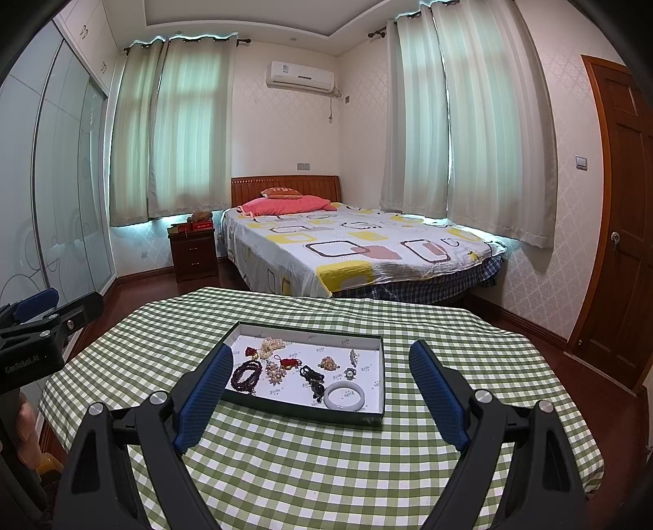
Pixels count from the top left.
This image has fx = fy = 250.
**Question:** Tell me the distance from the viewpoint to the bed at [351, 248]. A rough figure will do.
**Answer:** 104 cm

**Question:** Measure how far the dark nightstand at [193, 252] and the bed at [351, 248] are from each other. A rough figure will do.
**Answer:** 174 cm

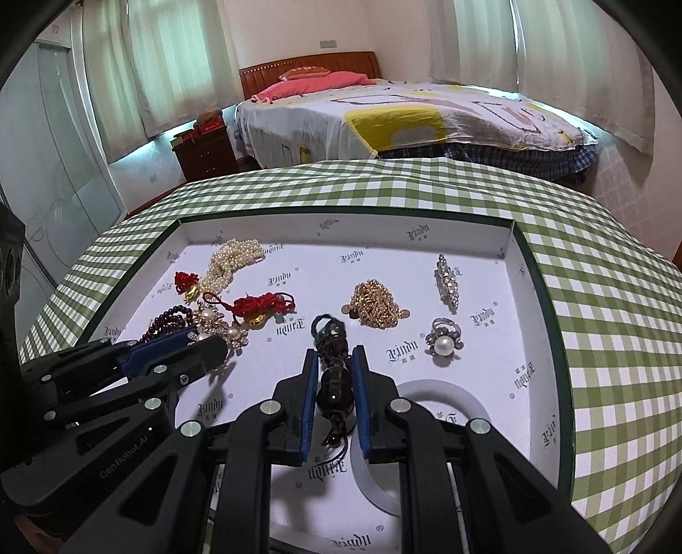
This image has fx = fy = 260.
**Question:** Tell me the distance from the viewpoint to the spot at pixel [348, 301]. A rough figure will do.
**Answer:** 17 cm

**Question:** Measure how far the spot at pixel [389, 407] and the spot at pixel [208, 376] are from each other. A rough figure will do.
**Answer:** 12 cm

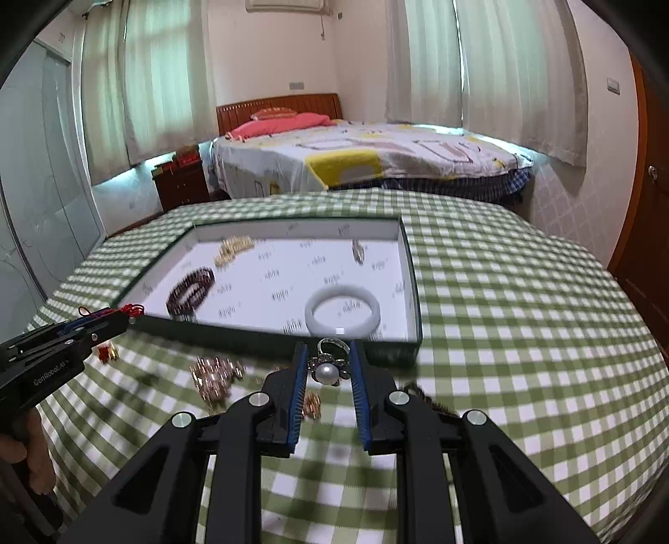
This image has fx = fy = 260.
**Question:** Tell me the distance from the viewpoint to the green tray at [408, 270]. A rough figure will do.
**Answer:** 25 cm

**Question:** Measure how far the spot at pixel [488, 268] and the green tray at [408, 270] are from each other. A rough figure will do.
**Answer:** 13 cm

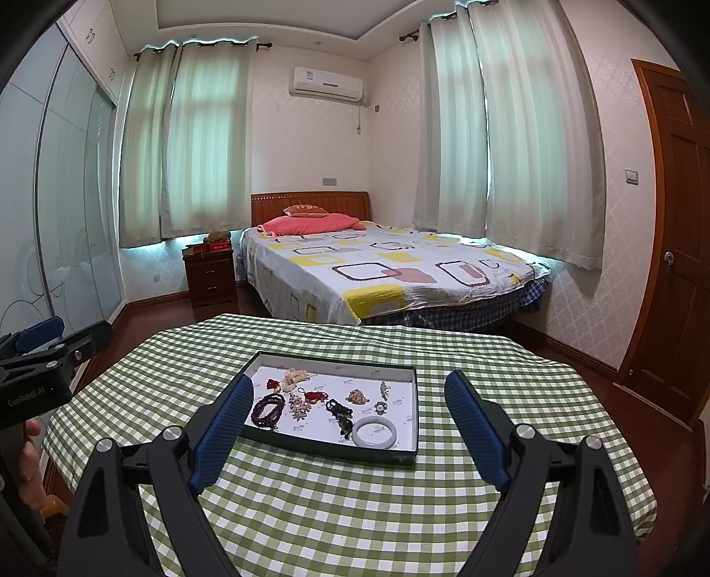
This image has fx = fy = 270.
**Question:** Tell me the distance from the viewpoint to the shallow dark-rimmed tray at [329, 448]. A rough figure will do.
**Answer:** 34 cm

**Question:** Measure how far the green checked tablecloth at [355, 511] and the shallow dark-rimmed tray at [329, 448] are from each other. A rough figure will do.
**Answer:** 10 cm

